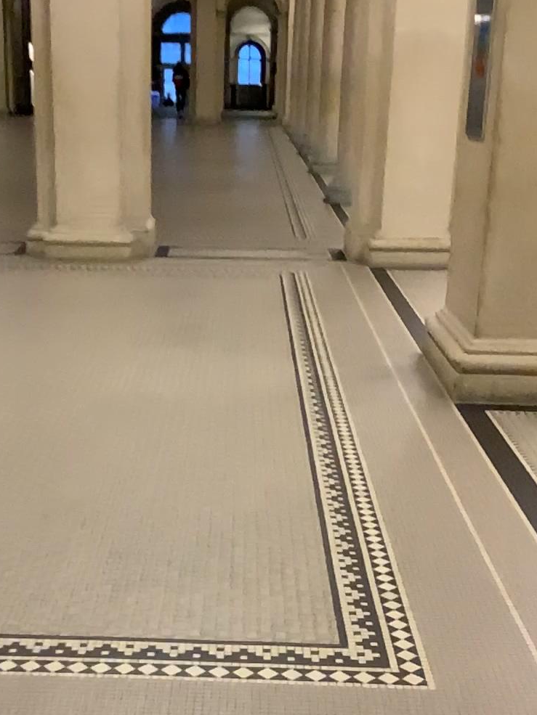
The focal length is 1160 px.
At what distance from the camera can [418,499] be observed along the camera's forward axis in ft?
13.6

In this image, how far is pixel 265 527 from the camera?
3.86m

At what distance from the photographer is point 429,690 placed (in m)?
2.87

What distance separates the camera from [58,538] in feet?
12.2

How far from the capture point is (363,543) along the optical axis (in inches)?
148

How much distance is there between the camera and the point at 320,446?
184 inches
